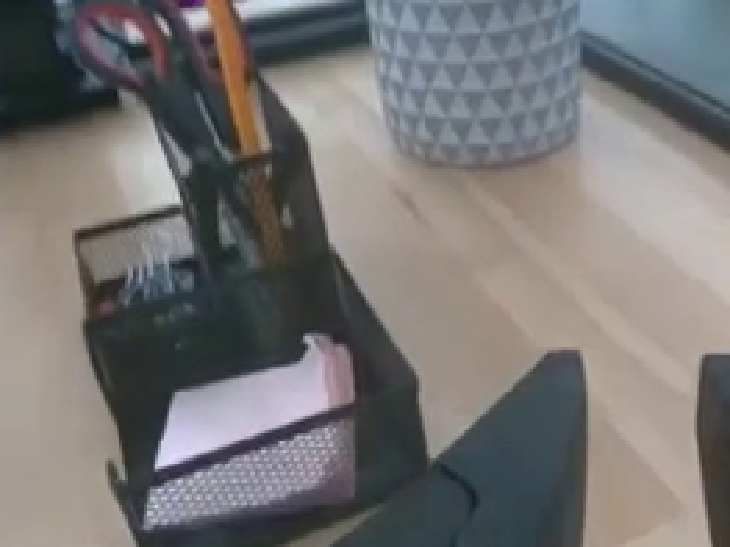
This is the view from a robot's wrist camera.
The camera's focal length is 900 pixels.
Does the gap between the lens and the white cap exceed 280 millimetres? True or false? I don't see a white cap.
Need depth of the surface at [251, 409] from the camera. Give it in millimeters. About 372 millimetres from the camera.
